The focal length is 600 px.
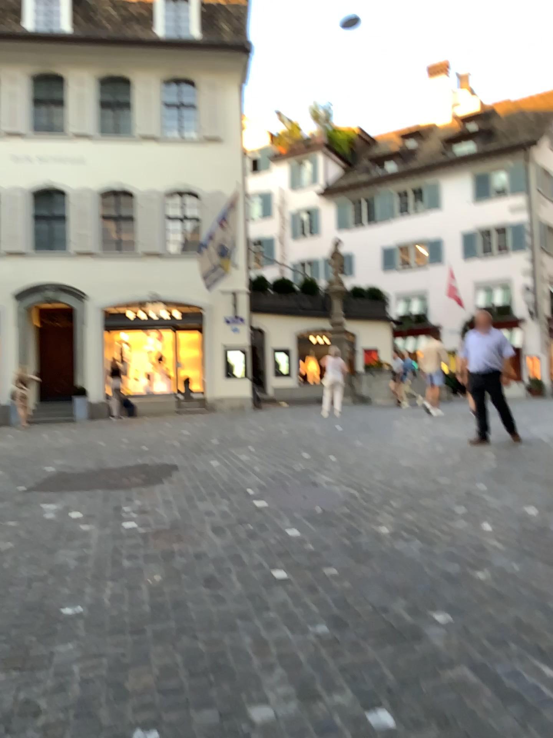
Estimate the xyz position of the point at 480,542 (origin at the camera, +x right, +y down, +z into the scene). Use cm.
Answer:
(144, 127, 424)

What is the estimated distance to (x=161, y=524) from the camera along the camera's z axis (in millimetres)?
4770

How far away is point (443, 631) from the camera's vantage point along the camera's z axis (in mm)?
2959

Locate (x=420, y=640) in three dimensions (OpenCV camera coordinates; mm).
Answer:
(690, 1325, 2873)

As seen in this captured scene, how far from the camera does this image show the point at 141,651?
108 inches

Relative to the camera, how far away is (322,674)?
256 centimetres

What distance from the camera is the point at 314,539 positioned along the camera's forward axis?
438cm

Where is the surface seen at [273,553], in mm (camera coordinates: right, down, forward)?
(-11, 1298, 4078)

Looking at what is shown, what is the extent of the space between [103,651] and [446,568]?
83.8 inches

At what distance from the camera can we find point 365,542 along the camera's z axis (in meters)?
4.30

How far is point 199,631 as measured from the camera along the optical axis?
116 inches

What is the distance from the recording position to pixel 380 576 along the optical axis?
3662 millimetres

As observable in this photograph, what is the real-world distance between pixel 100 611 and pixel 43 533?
5.49ft

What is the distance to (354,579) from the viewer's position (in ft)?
11.9
